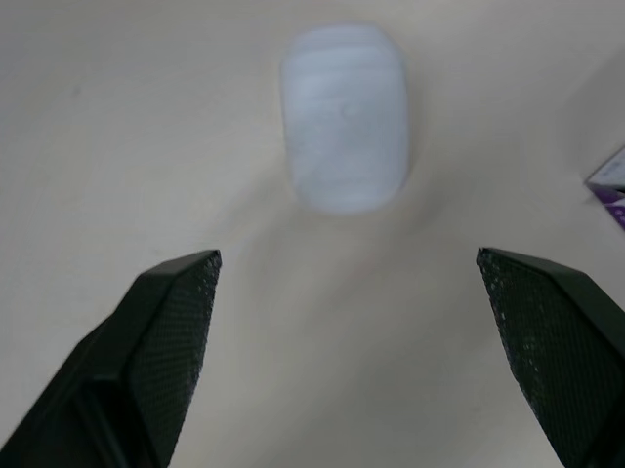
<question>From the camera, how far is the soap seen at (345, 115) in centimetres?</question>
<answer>12.4</answer>
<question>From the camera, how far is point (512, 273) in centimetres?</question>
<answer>8.5</answer>
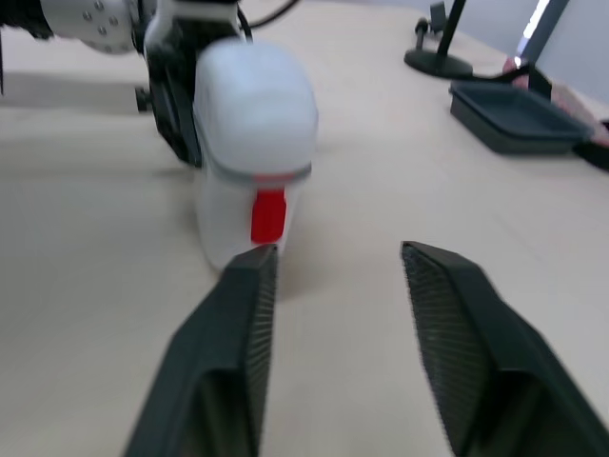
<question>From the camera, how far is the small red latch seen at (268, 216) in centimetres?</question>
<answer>16.4</answer>
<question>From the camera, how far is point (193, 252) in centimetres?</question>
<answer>20.8</answer>
